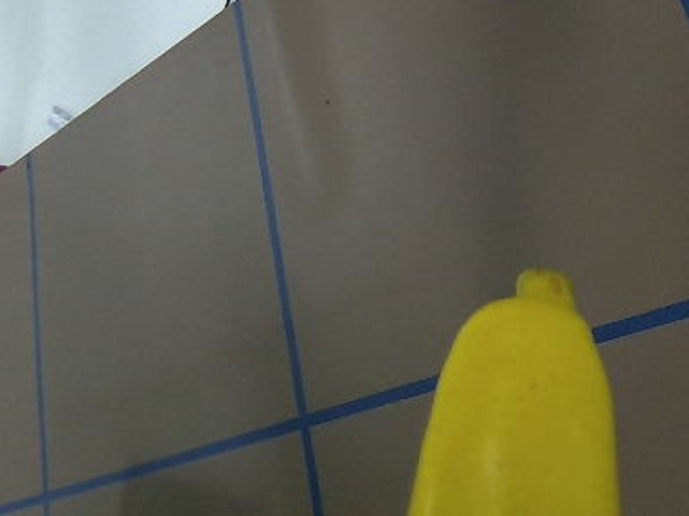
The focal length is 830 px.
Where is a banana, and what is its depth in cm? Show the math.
Location: (515, 480)
Edge pixels: (429, 424), (614, 424)
Span in the image = 614 - 429 = 185 px
Physical span ≈ 3.2 cm
Distance = focal length × physical span / span in the image = 830 × 3.2 / 185 = 14.4 cm
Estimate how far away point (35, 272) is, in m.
0.96
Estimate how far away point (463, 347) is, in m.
0.15
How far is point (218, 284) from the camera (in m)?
0.76
